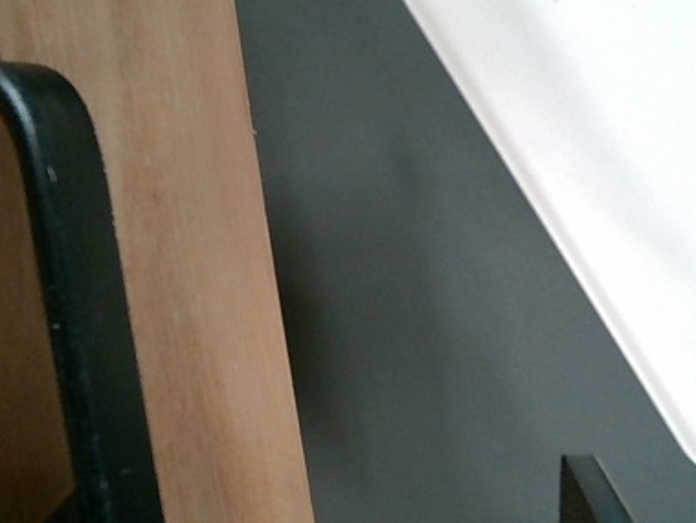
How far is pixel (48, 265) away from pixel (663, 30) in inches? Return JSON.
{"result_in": 11.6}
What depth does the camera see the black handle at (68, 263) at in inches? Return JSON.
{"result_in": 4.6}
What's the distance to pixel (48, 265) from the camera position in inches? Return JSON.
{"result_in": 4.6}
